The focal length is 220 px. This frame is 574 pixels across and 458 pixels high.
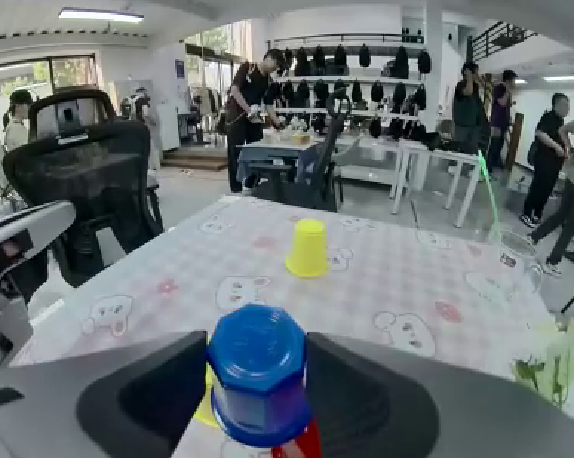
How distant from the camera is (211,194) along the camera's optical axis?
2.950 meters

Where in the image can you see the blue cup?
(255, 372)

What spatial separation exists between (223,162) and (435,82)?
351.3 centimetres

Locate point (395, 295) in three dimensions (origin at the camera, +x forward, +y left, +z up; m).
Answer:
(0.334, -0.170, -0.103)

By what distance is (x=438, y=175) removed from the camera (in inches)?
122.19

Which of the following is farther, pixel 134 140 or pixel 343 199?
pixel 343 199

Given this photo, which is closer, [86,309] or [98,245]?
[86,309]

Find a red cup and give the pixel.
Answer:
[300, 451]

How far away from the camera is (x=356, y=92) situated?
2.443 m

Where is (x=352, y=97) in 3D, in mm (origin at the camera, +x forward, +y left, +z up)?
(2504, -834, 1603)

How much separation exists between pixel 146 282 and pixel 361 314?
342 mm

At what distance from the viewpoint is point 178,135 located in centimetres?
462.9

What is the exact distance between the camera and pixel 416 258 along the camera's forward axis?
41.7cm

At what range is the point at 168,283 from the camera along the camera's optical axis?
330 millimetres

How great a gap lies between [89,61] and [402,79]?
5348 mm

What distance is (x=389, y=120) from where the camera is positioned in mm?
2575

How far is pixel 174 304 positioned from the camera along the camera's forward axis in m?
0.295

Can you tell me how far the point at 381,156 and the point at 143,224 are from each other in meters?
3.441

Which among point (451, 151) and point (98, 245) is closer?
point (98, 245)
